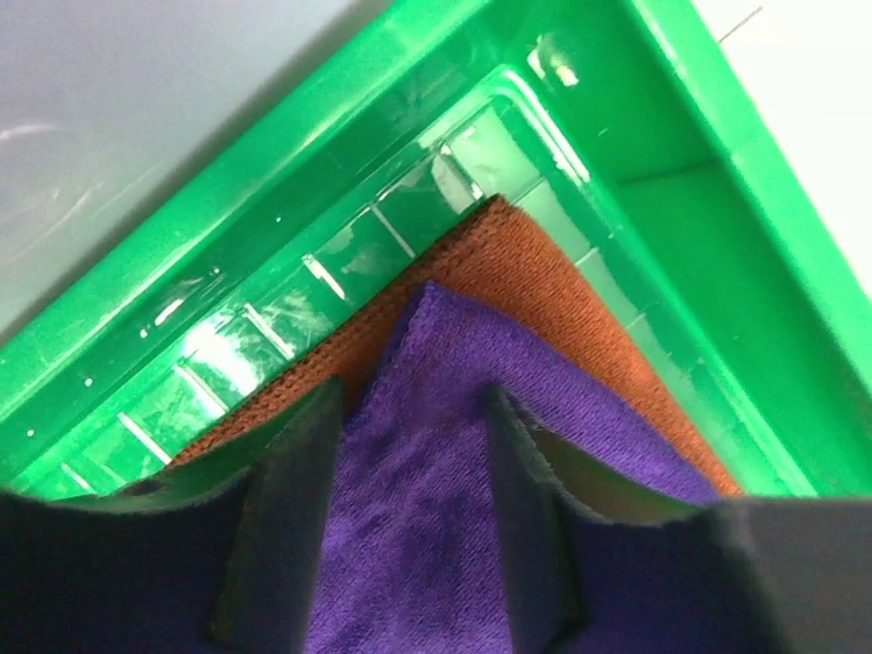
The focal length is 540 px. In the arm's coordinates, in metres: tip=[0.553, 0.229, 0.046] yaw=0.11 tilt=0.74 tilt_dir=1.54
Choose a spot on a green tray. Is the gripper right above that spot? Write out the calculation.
Green tray: pixel (681, 205)
Spot straight below the gripper: (412, 393)
Gap right in the image ~ 0.066 m
Gap up in the image ~ 0.051 m
Image right, in the arm's axes = (cos(yaw), sin(yaw)) = (cos(0.11), sin(0.11)) = (0.994, 0.110)
Image up, in the arm's axes = (-sin(yaw), cos(yaw)) = (-0.110, 0.994)
Move = gap right * image right + gap up * image up = 0.066 * (0.994, 0.110) + 0.051 * (-0.110, 0.994) = (0.060, 0.058) m
New position = tip + move = (0.553, 0.229) + (0.060, 0.058) = (0.613, 0.287) m
Length of the move = sqrt(0.060**2 + 0.058**2) = 0.083 m
Lined up (within 0.02 m)? 0.083 >= 0.02, so no
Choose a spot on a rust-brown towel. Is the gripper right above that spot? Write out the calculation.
Rust-brown towel: pixel (477, 260)
Spot straight below the gripper: (412, 393)
Gap right in the image ~ 0.018 m
Gap up in the image ~ 0.037 m
Image right, in the arm's axes = (cos(yaw), sin(yaw)) = (cos(0.11), sin(0.11)) = (0.994, 0.110)
Image up, in the arm's axes = (-sin(yaw), cos(yaw)) = (-0.110, 0.994)
Move = gap right * image right + gap up * image up = 0.018 * (0.994, 0.110) + 0.037 * (-0.110, 0.994) = (0.014, 0.039) m
New position = tip + move = (0.553, 0.229) + (0.014, 0.039) = (0.567, 0.268) m
Length of the move = sqrt(0.014**2 + 0.039**2) = 0.041 m
Lined up (within 0.02 m)? 0.041 >= 0.02, so no
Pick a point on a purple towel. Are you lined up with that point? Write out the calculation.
Purple towel: pixel (436, 342)
Spot straight below the gripper: (412, 393)
Gap right in the image ~ 0.006 m
Gap up in the image ~ 0.015 m
Image right, in the arm's axes = (cos(yaw), sin(yaw)) = (cos(0.11), sin(0.11)) = (0.994, 0.110)
Image up, in the arm's axes = (-sin(yaw), cos(yaw)) = (-0.110, 0.994)
Move = gap right * image right + gap up * image up = 0.006 * (0.994, 0.110) + 0.015 * (-0.110, 0.994) = (0.004, 0.016) m
New position = tip + move = (0.553, 0.229) + (0.004, 0.016) = (0.557, 0.245) m
Length of the move = sqrt(0.004**2 + 0.016**2) = 0.016 m
Lined up (within 0.02 m)? 0.016 < 0.02, so yes
